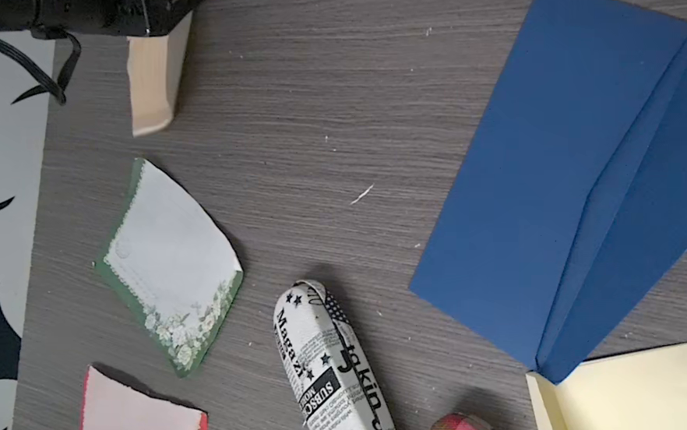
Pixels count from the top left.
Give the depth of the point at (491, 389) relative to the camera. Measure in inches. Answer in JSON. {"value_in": 13.1}
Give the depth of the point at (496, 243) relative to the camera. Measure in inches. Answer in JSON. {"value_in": 13.4}
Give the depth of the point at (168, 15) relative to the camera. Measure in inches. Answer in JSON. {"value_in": 17.9}
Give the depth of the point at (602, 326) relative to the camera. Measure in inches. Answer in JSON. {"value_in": 11.3}
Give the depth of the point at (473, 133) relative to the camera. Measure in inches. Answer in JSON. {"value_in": 14.2}
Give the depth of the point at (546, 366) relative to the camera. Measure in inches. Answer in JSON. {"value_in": 12.2}
